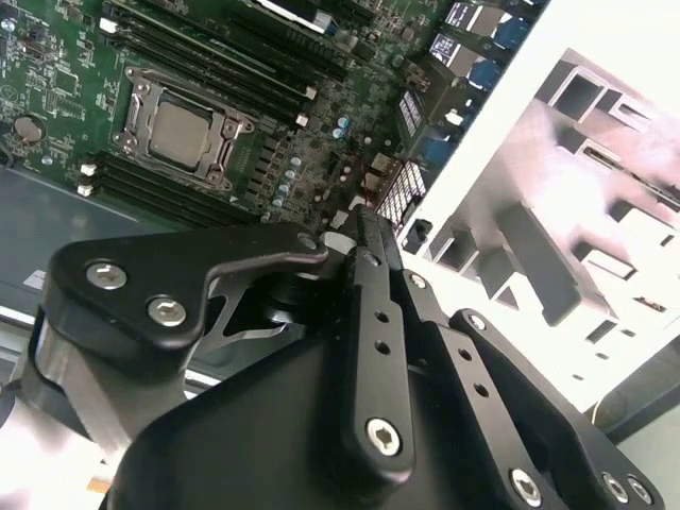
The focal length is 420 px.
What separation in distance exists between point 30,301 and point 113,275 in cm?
24.9

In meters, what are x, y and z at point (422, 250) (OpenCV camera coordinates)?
(0.042, -0.001, 0.213)

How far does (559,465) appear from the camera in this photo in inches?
3.44

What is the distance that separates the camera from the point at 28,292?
0.271m

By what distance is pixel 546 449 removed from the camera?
0.303 ft

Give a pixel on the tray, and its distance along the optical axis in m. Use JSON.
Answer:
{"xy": [530, 256], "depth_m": 0.328}

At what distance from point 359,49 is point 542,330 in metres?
0.363

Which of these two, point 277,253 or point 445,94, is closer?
point 277,253

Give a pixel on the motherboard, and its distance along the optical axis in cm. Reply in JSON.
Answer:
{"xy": [64, 74], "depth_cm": 31.7}

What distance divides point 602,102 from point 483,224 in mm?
131

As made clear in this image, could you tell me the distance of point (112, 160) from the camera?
34.9 centimetres

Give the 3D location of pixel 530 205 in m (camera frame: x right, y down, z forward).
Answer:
(0.171, -0.041, 0.373)

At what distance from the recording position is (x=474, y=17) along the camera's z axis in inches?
11.34

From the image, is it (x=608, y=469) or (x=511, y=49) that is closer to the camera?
(x=608, y=469)

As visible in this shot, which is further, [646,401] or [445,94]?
[646,401]

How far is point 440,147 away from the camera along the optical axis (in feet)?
0.698

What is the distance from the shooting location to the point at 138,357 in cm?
6.9

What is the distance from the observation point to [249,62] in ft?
1.001

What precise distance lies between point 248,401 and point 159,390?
0.053 feet
